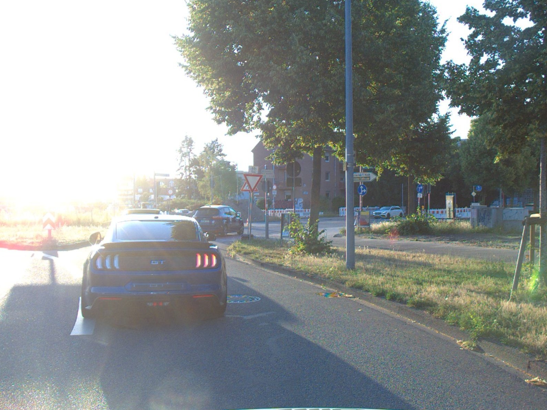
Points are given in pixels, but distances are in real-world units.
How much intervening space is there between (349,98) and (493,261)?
512 cm

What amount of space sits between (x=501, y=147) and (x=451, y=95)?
4.20 feet

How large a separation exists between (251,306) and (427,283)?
331 centimetres

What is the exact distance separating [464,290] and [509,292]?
70 cm

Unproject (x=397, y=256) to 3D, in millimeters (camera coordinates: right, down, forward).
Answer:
(3453, 1361, 15472)

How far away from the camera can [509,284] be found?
9370mm

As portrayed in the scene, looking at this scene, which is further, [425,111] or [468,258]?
[425,111]

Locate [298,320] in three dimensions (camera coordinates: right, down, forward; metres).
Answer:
(0.34, 1.50, 7.55)

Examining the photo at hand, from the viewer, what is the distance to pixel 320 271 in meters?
12.1

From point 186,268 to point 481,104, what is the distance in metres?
5.47

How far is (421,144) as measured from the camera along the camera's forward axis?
26096 mm

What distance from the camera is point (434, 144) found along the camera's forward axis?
27.6m

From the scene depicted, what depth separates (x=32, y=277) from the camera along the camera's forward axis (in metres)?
12.4

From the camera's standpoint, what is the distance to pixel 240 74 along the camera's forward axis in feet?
52.5

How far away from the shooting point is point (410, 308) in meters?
7.97

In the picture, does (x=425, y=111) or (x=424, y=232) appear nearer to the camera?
(x=425, y=111)

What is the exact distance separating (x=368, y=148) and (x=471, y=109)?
23.0 feet

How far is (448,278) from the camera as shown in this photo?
407 inches

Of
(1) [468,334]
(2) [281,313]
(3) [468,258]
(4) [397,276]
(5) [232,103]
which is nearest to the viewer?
(1) [468,334]

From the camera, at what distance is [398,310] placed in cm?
822

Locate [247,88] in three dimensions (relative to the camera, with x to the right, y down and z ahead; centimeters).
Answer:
(-76, -321, 1612)

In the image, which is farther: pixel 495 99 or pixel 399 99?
pixel 399 99

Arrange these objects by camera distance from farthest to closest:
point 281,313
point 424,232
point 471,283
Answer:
point 424,232 → point 471,283 → point 281,313
